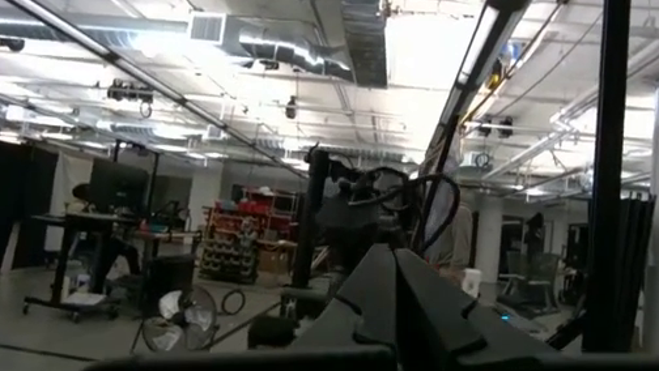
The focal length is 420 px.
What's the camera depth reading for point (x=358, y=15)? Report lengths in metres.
Roughly 2.94 metres.
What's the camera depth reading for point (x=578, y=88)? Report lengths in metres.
Roughly 3.94 metres.
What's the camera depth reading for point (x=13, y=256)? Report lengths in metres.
Roughly 4.26 metres.
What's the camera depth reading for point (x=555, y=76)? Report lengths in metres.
Roughly 3.83 metres.
